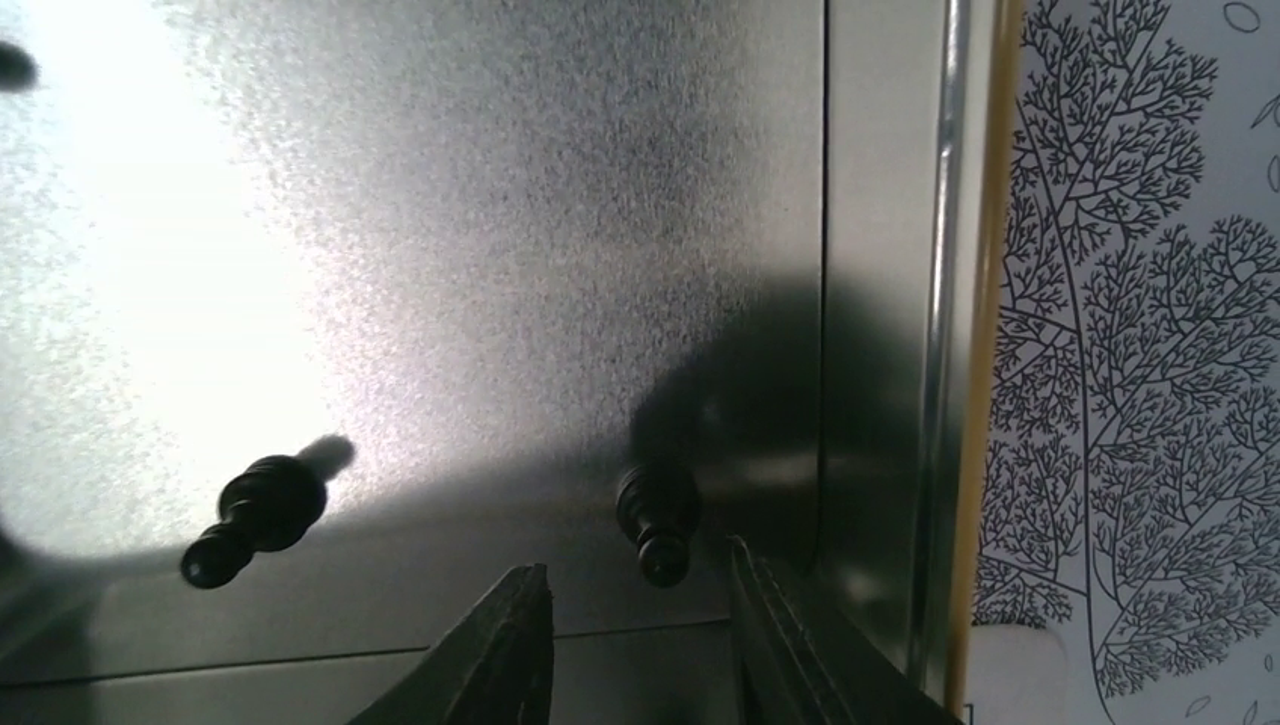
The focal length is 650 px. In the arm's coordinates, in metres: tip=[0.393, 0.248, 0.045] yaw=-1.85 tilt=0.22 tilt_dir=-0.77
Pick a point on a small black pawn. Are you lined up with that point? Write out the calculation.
Small black pawn: at (273, 497)
Spot straight below the gripper: (650, 564)
Gap right in the picture ≈ -0.065 m
Gap up in the picture ≈ 0.008 m
Picture right, in the arm's axes = (cos(yaw), sin(yaw)) = (cos(-1.85), sin(-1.85)) = (-0.276, -0.961)
Picture up, in the arm's axes = (-sin(yaw), cos(yaw)) = (0.961, -0.276)
Move = gap right · picture right + gap up · picture up = -0.065 · (-0.276, -0.961) + 0.008 · (0.961, -0.276) = (0.026, 0.060) m
Goal = tip + move = (0.393, 0.248) + (0.026, 0.060) = (0.419, 0.308) m
Distance to move = √(0.026² + 0.060²) = 0.065 m
Lined up (within 0.02 m)? 0.065 ≥ 0.02, so no
